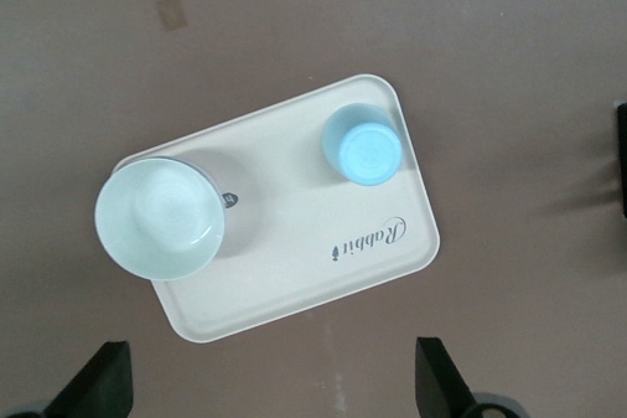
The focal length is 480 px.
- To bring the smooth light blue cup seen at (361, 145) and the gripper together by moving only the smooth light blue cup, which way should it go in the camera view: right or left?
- left
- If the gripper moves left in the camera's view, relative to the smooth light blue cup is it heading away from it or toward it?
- away from it
